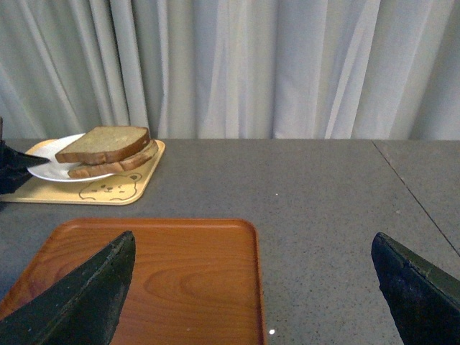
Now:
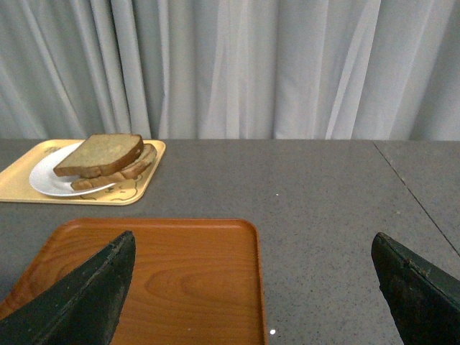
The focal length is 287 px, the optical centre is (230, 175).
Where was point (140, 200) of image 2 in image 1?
[139, 200]
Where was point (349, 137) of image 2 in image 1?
[349, 137]
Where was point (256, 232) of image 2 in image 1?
[256, 232]
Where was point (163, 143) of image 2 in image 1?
[162, 142]
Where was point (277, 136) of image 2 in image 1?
[277, 136]
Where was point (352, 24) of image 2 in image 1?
[351, 24]
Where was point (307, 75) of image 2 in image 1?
[307, 75]
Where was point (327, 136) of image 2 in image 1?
[326, 136]
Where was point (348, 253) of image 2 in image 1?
[348, 252]
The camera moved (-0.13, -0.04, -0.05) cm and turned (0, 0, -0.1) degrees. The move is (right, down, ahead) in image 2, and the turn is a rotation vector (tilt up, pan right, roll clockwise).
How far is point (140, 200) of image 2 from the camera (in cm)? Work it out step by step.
Match in image 1: (139, 200)
Lens distortion: small
Without the rotation = (139, 200) rotated by (0, 0, 0.1) degrees = (139, 200)
Disparity in x = 139 − 140 = -1 px, too small to triangulate
Estimated depth ≈ 50.8 cm
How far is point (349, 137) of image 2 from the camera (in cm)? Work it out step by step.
Match in image 1: (349, 137)
Lens distortion: small
Without the rotation = (349, 137) rotated by (0, 0, 0.1) degrees = (349, 137)
Disparity in x = 349 − 349 = 0 px, too small to triangulate
Estimated depth ≈ 66.9 cm
